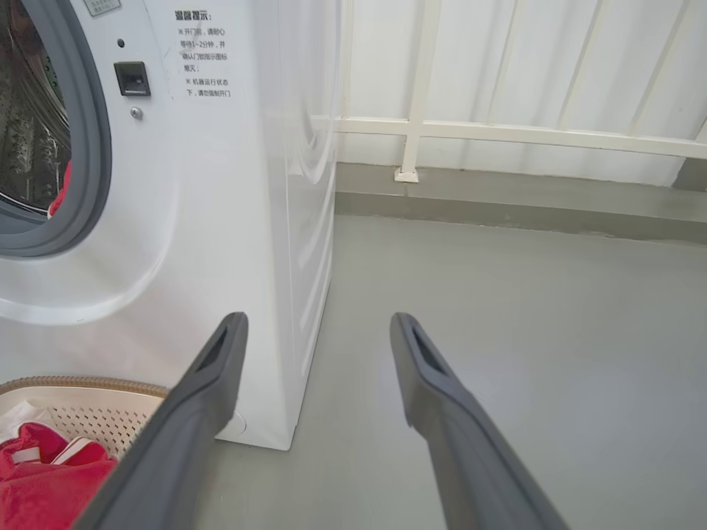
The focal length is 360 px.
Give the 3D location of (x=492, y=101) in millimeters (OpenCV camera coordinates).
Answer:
(404, -480, 1162)

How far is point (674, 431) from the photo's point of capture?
0.596 m

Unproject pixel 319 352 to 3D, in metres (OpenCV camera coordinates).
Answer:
(-0.066, 0.166, 0.667)

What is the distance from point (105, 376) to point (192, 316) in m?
0.195

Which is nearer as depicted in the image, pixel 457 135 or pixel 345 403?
pixel 345 403

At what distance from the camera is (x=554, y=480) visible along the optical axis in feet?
1.680

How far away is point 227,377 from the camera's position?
7.8cm

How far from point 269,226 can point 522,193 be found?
1078 millimetres

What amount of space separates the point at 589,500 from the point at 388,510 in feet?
0.900

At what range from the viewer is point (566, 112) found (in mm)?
1127

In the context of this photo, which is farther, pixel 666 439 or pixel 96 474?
pixel 666 439

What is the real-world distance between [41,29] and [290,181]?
20.4 centimetres

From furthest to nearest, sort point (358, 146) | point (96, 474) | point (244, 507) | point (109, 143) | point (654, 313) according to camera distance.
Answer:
point (358, 146), point (654, 313), point (244, 507), point (96, 474), point (109, 143)

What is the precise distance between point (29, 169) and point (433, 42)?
3.245ft

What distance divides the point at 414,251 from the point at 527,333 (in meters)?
0.350

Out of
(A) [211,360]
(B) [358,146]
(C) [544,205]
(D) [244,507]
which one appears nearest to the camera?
(A) [211,360]

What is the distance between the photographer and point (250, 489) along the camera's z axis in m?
0.452

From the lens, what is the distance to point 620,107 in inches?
45.41

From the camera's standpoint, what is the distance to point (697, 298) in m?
0.906

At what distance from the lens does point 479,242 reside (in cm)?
106.6

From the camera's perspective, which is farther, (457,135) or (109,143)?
(457,135)

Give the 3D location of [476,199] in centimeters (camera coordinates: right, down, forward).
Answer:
(35.1, -18.7, 112.7)

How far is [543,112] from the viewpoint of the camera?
118.6 centimetres
